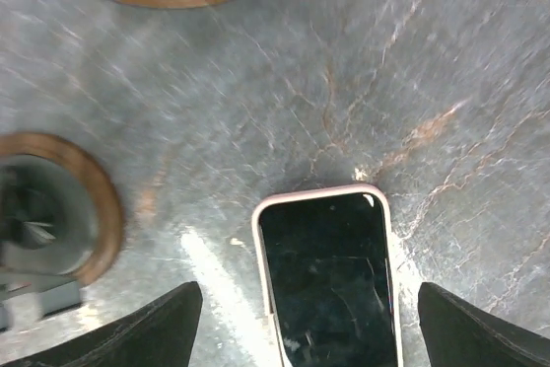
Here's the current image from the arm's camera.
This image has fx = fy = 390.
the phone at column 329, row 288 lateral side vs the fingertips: right
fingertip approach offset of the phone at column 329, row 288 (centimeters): 4
